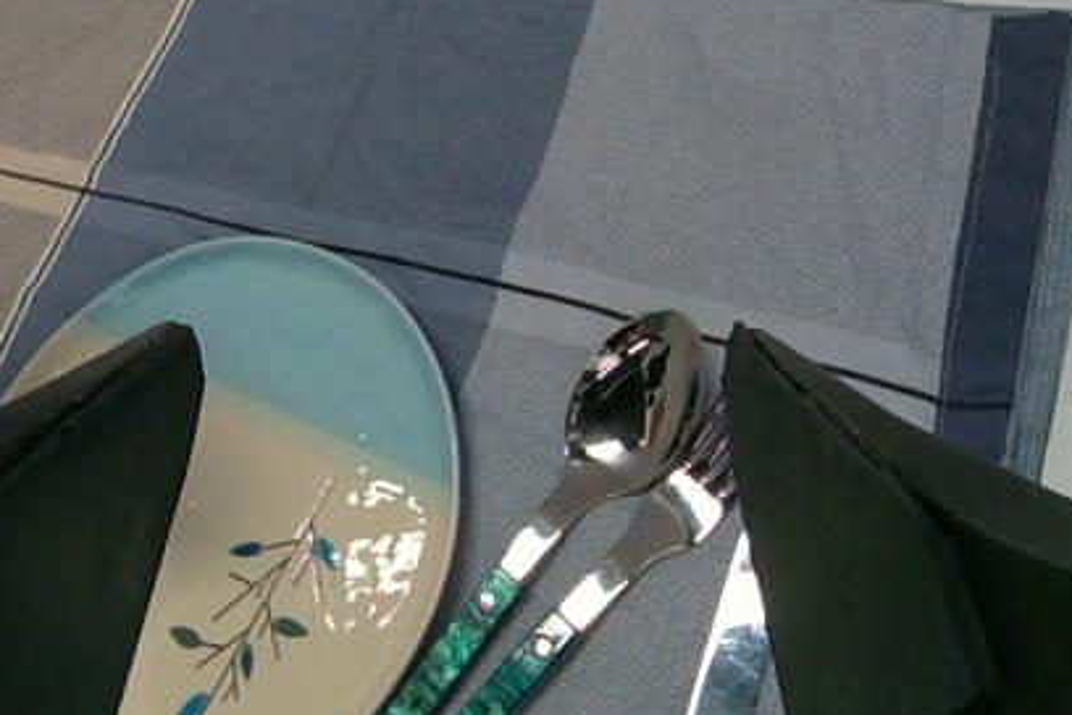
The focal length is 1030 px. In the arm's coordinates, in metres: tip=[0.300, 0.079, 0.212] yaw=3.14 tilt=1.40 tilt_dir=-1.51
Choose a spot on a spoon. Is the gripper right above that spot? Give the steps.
Spoon: pixel (634, 408)
Spot straight below the gripper: (695, 590)
Offset right in the image ≈ -0.011 m
Offset up in the image ≈ 0.052 m
Image right, in the arm's axes = (cos(yaw), sin(yaw)) = (cos(3.14), sin(3.14)) = (-1.000, 0.002)
Image up, in the arm's axes = (-sin(yaw), cos(yaw)) = (-0.002, -1.000)
Move = offset right × image right + offset up × image up = -0.011 × (-1.000, 0.002) + 0.052 × (-0.002, -1.000) = (0.011, -0.052) m
New position = tip + move = (0.300, 0.079) + (0.011, -0.052) = (0.311, 0.027) m
Distance to move = √(0.011² + (-0.052)²) = 0.053 m
Lined up (within 0.02 m)? 0.053 ≥ 0.02, so no
